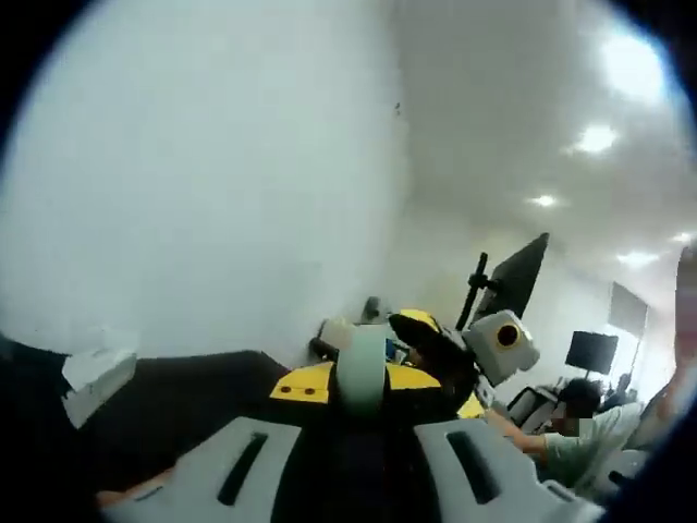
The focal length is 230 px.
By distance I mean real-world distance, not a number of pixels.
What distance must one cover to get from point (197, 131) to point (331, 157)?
592 mm

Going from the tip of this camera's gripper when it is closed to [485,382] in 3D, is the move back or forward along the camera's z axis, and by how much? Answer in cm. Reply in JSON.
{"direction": "forward", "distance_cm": 5.1}

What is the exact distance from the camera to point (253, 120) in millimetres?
463

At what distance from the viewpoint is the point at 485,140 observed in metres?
1.343

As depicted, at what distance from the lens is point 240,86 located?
0.372 meters

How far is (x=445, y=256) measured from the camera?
90.47 inches

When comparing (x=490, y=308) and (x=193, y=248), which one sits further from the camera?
(x=490, y=308)

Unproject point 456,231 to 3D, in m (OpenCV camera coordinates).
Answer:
(1.124, -0.330, 2.296)

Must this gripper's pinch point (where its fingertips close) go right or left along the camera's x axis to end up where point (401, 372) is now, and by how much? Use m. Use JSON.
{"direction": "right", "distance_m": 0.026}

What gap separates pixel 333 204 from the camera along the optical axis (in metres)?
1.028

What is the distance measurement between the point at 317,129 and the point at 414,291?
1.964 metres

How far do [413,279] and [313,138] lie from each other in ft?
6.306

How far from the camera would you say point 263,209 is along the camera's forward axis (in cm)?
63.9

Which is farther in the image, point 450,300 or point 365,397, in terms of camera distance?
point 450,300

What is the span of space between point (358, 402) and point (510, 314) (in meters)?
0.196

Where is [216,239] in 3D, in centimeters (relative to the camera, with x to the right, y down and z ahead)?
(-34.9, -5.9, 51.4)

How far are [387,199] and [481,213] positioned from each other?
4.166 feet

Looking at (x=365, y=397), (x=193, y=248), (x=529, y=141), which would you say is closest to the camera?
(x=365, y=397)

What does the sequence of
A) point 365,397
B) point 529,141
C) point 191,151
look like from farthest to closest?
point 529,141, point 191,151, point 365,397

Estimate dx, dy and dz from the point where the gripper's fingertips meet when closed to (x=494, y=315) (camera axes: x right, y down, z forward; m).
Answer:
(0.155, 0.007, 0.084)

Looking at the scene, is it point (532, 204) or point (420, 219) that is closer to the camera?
point (532, 204)

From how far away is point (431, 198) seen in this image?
2.424 metres

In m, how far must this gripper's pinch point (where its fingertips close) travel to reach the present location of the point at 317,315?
1.206

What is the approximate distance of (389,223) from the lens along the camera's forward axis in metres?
1.979

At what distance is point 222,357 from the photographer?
60.6 cm

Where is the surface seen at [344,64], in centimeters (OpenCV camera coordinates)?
(-3.1, -77.1, 65.4)

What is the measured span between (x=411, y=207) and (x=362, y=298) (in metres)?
1.179
